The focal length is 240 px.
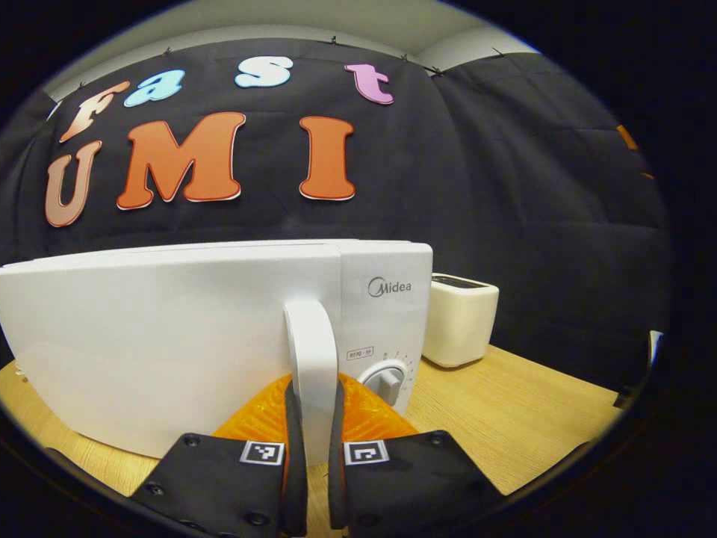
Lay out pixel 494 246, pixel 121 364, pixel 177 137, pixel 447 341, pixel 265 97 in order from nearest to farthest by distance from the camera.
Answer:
pixel 121 364 → pixel 447 341 → pixel 177 137 → pixel 265 97 → pixel 494 246

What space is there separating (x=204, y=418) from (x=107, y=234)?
652 millimetres

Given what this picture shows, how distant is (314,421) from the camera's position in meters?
0.10

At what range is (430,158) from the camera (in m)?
0.72

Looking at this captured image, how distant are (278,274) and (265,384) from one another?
0.250ft

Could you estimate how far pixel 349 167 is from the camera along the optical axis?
61.9cm

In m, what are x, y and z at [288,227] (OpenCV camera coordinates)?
(-0.171, -0.119, 0.568)

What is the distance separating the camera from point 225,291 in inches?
4.14

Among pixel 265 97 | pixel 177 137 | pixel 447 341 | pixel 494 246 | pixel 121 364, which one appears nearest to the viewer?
pixel 121 364

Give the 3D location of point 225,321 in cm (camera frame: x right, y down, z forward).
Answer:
(-6.8, 3.1, 10.6)

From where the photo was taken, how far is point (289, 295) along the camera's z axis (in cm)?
11.9

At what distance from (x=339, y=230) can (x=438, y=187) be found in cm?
39.4

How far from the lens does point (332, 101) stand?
0.57m

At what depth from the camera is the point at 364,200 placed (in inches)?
25.37

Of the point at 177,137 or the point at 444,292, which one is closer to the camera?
the point at 444,292

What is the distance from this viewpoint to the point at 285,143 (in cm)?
53.1

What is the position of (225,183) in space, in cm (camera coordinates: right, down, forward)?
(-31.0, -24.1, 48.0)

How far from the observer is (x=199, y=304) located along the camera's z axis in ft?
0.33

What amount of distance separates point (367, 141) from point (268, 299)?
69.7cm

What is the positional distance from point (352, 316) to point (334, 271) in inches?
1.23

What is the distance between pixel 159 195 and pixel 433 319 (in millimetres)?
674

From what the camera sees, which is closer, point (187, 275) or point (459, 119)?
point (187, 275)

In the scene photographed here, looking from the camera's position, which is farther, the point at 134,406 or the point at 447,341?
the point at 447,341
